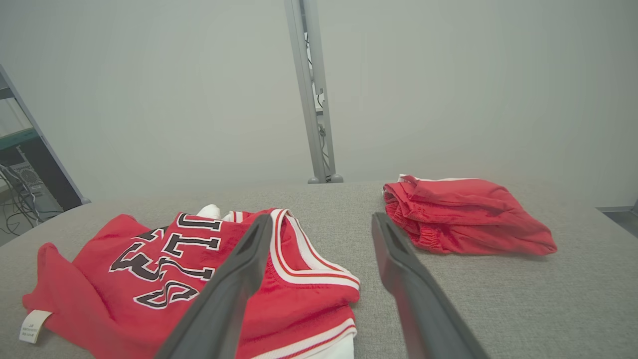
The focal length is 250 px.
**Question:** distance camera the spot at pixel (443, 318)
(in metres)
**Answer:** About 0.062 m

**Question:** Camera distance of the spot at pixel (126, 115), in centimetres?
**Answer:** About 75.8 cm

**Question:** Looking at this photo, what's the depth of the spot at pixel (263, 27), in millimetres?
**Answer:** About 633 mm

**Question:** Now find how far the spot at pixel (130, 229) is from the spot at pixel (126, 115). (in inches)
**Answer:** About 23.8 in

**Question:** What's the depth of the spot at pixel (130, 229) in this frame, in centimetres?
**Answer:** About 33.6 cm

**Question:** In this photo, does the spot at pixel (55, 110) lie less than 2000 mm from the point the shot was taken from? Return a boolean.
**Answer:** True

